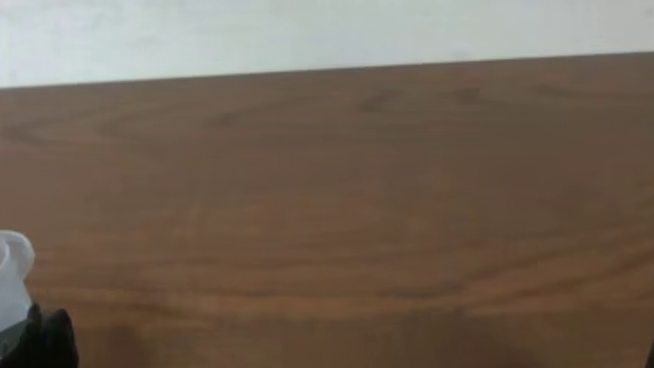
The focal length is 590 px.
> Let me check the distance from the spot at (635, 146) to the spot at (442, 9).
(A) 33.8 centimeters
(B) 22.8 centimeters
(B) 22.8 centimeters
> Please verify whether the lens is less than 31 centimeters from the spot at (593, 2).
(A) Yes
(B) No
(B) No
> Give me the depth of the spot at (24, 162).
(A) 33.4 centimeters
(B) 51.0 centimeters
(B) 51.0 centimeters
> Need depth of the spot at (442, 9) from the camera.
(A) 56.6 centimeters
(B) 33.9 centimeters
(A) 56.6 centimeters
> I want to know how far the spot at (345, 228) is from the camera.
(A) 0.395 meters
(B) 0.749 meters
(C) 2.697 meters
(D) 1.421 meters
(A) 0.395 meters
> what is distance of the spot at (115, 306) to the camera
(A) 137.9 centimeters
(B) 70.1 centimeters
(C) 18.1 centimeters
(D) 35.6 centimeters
(D) 35.6 centimeters
